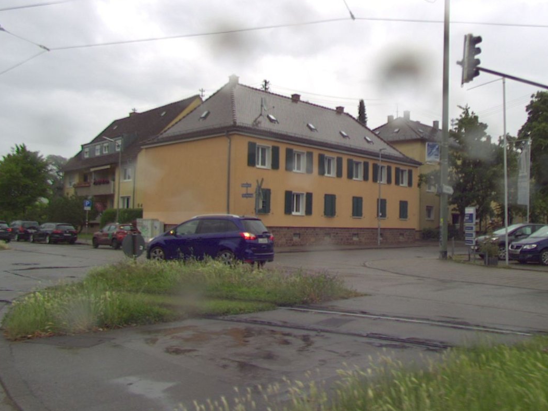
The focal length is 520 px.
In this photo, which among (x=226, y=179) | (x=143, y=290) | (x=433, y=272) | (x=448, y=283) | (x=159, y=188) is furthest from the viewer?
(x=159, y=188)

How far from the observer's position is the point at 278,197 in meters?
32.7

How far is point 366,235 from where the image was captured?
3895 cm

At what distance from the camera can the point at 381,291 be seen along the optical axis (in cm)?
1156

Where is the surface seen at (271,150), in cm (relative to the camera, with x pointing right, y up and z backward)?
(-12, 329, -3234)

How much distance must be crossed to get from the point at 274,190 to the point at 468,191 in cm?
2416

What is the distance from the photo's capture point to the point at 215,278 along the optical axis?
11.3m

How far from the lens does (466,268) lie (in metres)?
18.3

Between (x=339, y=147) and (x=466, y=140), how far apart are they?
16.2m

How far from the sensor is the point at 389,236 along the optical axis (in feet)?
135

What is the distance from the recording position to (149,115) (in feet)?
188

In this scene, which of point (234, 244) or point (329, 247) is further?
point (329, 247)

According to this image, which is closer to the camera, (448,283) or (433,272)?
(448,283)

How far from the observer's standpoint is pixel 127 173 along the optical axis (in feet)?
163

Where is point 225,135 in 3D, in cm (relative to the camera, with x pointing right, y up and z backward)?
(-276, 395, -3068)

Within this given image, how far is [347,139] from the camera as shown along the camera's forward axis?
39.8 m

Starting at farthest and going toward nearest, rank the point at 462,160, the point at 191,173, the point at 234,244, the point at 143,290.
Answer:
the point at 462,160 > the point at 191,173 > the point at 234,244 > the point at 143,290

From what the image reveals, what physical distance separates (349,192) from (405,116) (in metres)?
22.1

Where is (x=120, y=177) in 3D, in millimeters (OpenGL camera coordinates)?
(-14194, 2562, -50023)

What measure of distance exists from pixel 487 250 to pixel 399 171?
23.9m

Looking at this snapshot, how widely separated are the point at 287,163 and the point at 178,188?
730 cm

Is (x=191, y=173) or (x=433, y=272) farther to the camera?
(x=191, y=173)

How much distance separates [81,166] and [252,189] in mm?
32148
